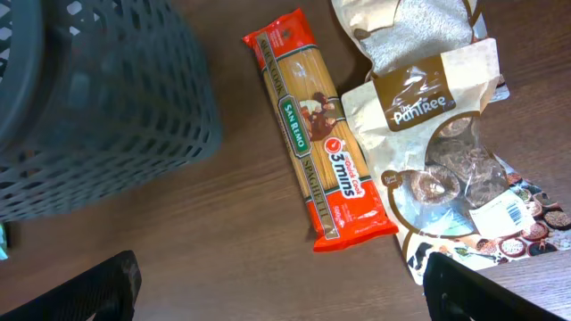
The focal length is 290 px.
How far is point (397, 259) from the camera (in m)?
0.332
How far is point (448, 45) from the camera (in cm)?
32.4
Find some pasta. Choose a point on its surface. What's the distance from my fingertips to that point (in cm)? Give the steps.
Where the fingertips would meet: pixel (282, 266), depth ≈ 9.5 cm
Pasta: pixel (350, 219), depth ≈ 32.4 cm
Forward = object depth − fingertip depth = 32.4 − 9.5 = 22.9 cm
Right of the fingertips ≈ 7.6 cm
Down from the fingertips ≈ 3.2 cm
Straight-line distance = √(forward² + right² + down²) = √(22.9² + 7.6² + 3.2²) = 24.3 cm
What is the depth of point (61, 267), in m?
0.516
